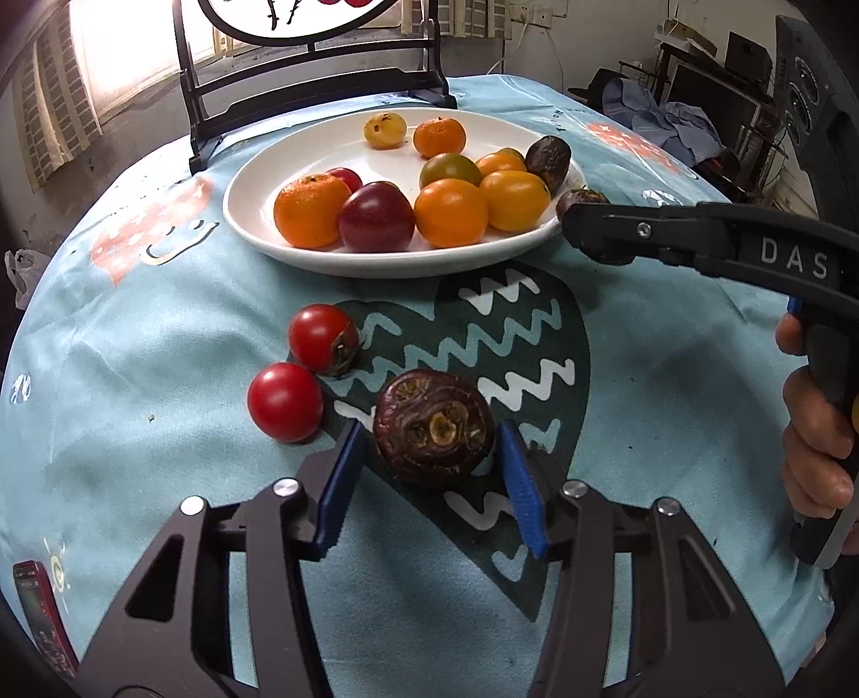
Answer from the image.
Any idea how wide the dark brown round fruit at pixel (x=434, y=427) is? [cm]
4.2 centimeters

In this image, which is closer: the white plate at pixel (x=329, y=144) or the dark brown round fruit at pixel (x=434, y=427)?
the dark brown round fruit

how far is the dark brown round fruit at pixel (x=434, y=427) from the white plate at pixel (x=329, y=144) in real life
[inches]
11.0 inches

